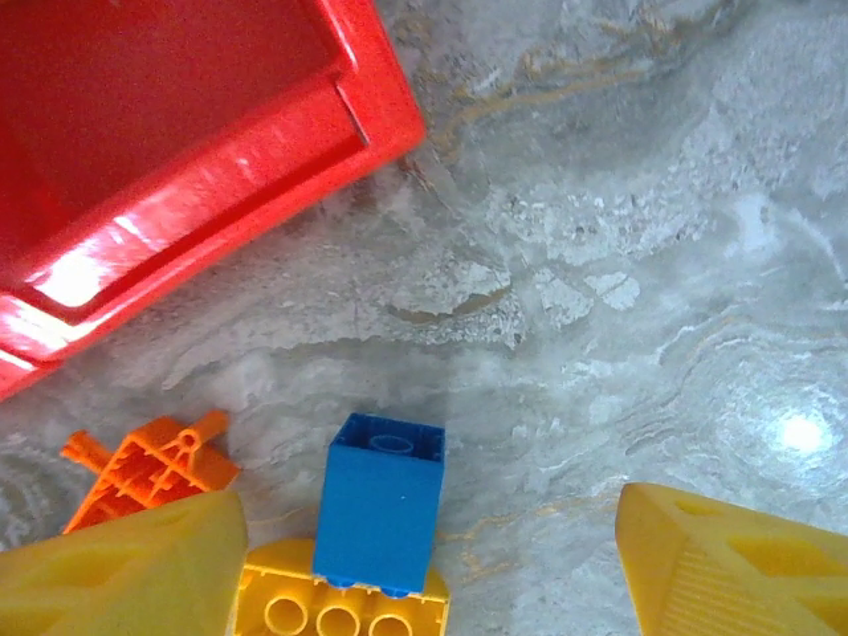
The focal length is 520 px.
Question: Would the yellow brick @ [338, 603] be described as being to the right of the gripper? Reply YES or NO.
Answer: NO

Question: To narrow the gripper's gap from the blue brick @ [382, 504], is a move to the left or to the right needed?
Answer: left

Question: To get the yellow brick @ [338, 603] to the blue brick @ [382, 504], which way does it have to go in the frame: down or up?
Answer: up

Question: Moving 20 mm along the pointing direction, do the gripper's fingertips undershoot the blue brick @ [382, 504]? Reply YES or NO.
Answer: YES

